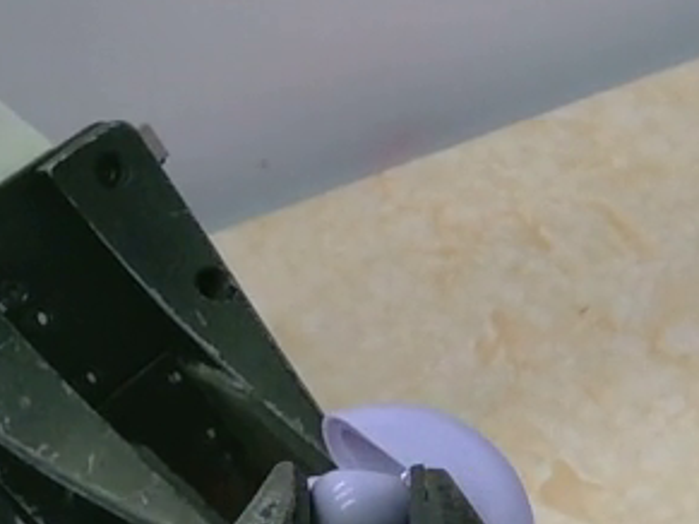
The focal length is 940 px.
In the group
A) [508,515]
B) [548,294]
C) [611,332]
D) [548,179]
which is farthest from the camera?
[548,179]

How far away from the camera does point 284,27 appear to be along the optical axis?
2.331 ft

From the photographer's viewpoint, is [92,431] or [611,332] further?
[611,332]

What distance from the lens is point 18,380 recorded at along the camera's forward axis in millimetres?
187

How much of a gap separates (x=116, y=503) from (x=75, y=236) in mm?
64

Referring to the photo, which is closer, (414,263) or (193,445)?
(193,445)

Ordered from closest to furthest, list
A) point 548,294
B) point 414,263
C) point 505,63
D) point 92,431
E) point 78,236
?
point 92,431
point 78,236
point 548,294
point 414,263
point 505,63

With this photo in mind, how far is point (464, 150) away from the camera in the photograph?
728 millimetres

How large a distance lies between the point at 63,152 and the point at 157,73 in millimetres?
513

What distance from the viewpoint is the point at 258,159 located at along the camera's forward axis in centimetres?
76.4

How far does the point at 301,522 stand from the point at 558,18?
0.719m

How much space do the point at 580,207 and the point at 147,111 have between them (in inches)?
12.62

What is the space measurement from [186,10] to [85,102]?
3.81 inches

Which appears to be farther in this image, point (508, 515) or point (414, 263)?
point (414, 263)

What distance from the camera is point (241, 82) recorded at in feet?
2.374

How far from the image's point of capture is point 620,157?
2.232 ft

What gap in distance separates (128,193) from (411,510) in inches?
4.25

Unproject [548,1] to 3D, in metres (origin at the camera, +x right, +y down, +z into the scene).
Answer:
(0.160, -0.207, 0.769)

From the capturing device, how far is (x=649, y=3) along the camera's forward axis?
0.801 meters

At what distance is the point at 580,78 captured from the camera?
0.819 meters

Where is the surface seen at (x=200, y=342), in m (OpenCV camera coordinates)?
(-0.031, 0.017, 0.196)

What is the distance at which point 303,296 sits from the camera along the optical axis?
2.068 ft

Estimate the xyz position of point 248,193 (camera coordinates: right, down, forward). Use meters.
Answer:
(-0.081, -0.054, 0.777)
